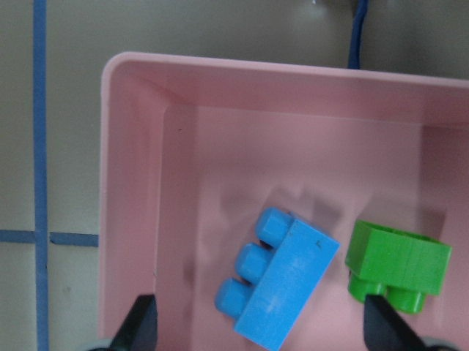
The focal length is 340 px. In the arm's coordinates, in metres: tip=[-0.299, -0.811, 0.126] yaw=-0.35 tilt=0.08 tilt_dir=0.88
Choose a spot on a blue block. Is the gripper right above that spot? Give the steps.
Blue block: at (282, 274)
Where the gripper would land: (250, 248)
Gap right in the image ≈ 0.022 m
Gap up in the image ≈ -0.019 m
Image right, in the arm's axes = (cos(yaw), sin(yaw)) = (cos(-0.35), sin(-0.35)) = (0.939, -0.343)
Image up, in the arm's axes = (-sin(yaw), cos(yaw)) = (0.343, 0.939)
Move = gap right × image right + gap up × image up = 0.022 × (0.939, -0.343) + (-0.019) × (0.343, 0.939) = (0.014, -0.025) m
Target = tip + move = (-0.299, -0.811) + (0.014, -0.025) = (-0.285, -0.836) m
Length of the move = √(0.014² + (-0.025)²) = 0.029 m
Lined up (within 0.02 m)? 0.029 ≥ 0.02, so no
